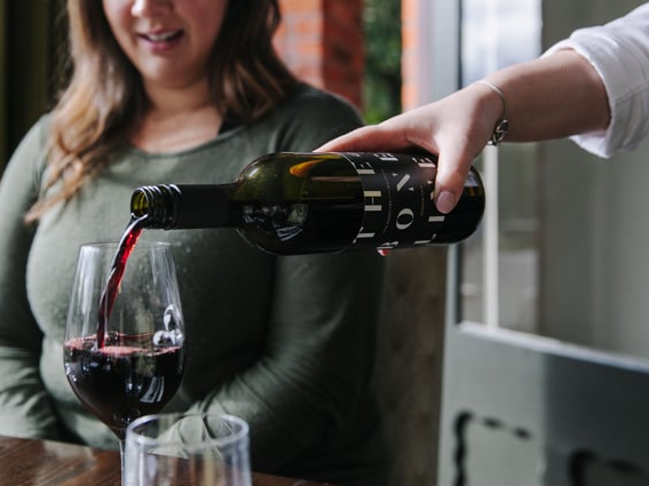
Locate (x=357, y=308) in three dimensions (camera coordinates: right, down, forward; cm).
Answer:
(4, 9, 105)

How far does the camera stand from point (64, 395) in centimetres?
108

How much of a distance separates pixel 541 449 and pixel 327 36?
1817 mm

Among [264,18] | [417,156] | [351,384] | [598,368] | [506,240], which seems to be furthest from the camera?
[506,240]

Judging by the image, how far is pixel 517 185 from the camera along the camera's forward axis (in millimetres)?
1730

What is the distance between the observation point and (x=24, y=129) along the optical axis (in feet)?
6.04

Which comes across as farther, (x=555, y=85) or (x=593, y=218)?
(x=593, y=218)

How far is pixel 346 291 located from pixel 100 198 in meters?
0.41

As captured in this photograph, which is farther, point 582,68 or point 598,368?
point 598,368

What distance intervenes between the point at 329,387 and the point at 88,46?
0.71 m

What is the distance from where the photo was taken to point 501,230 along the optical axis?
1.79 metres

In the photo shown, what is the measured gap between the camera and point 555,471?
5.13 ft

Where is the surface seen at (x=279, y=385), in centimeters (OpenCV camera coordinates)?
(-6, 18, 100)

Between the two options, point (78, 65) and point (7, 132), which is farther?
point (7, 132)

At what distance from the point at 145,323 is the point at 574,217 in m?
1.16

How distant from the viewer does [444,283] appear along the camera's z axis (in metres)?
1.14

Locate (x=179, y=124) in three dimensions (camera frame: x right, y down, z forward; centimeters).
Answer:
(-23, -19, 124)

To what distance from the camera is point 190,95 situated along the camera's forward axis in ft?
4.09

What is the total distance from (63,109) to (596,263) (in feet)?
3.39

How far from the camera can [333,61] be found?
9.82ft

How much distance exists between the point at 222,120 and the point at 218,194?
0.55m

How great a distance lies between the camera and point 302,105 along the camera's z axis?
45.2 inches

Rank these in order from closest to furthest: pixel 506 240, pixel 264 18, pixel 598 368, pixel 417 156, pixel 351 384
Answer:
pixel 417 156
pixel 351 384
pixel 264 18
pixel 598 368
pixel 506 240
